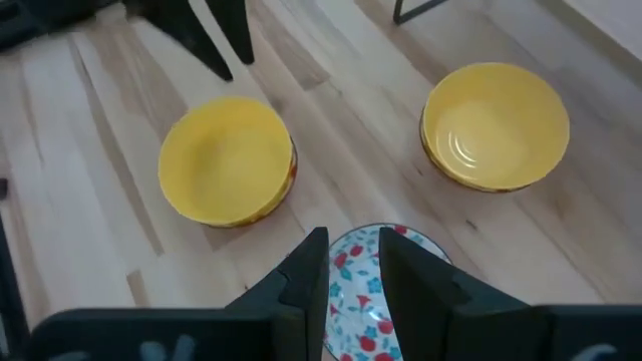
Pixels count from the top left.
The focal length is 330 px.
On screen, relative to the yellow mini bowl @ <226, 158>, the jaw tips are lower.
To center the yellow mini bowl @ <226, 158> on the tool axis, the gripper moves 0.108 m left and 0.038 m down.
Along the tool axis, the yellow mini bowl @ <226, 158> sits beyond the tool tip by 0.221 m.
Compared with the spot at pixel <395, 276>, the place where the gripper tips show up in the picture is higher.
